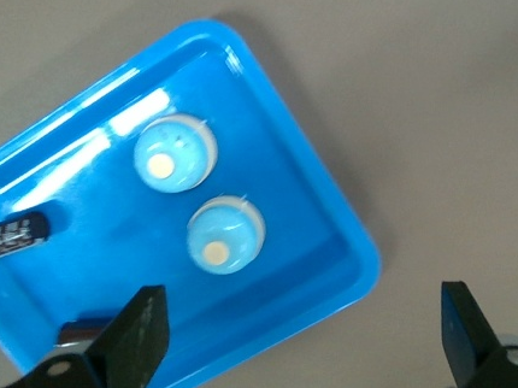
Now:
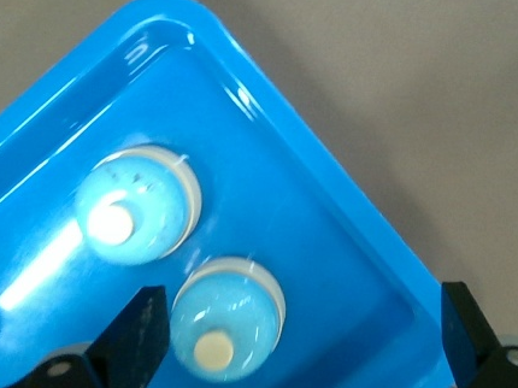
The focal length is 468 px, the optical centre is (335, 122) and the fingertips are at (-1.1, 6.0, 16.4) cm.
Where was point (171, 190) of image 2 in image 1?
[198, 148]
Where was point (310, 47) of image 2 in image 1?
[303, 64]
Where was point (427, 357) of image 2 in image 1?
[350, 278]
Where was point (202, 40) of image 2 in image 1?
[230, 55]
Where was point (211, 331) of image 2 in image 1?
[215, 241]
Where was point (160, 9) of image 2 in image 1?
[202, 30]
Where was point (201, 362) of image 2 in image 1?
[206, 259]
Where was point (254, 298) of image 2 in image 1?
[243, 225]
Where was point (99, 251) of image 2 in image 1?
[149, 181]
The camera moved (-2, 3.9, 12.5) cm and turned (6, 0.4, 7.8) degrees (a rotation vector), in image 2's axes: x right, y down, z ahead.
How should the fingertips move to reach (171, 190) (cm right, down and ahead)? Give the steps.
In image 1: (198, 148)
Lens distortion: small
With the camera's turn undone = (198, 148) rotated by (-6, -0.4, -7.8) degrees = (201, 217)
Parallax in x = 201 - 171 = 30 px
Pixels from centre = 201 - 335 = -134 px
Depth = (focal length × move right - pixels from centre × move ahead) / parallax = (468 × (-2) - (-134) × 12.5) / 30 = (-936 - (-1675)) / 30 = 739 / 30 = 24.6 cm
Right of the camera = (x - centre x) × depth / focal length = (171 - 335) × 24.6 / 468 = -8.6 cm
Down from the camera = (y - centre y) × depth / focal length = (190 - 122) × 24.6 / 468 = 3.6 cm
From the fingertips = (right, down, depth) - fingertips = (-8.6, 3.6, 24.6) - (-1.1, 6.0, 16.4) = (-7.5, -2.4, 8.2) cm
Between the fingers? no
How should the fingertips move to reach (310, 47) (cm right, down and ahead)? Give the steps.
In image 1: (303, 64)
Lens distortion: small
With the camera's turn undone = (303, 64) rotated by (-6, -0.4, -7.8) degrees = (296, 118)
Parallax in y = 118 - 47 = 71 px
Pixels from centre = 118 - 122 = -4 px
Depth = (focal length × move down - pixels from centre × move ahead) / parallax = (468 × 3.9 - (-4) × 12.5) / 71 = (1825.2 - (-50)) / 71 = 1875.2 / 71 = 26.4 cm
Right of the camera = (x - centre x) × depth / focal length = (310 - 335) × 26.4 / 468 = -1.4 cm
Down from the camera = (y - centre y) × depth / focal length = (47 - 122) × 26.4 / 468 = -4.2 cm
From the fingertips = (right, down, depth) - fingertips = (-1.4, -4.2, 26.4) - (-1.1, 6.0, 16.4) = (-0.3, -10.2, 10.0) cm
Between the fingers? no
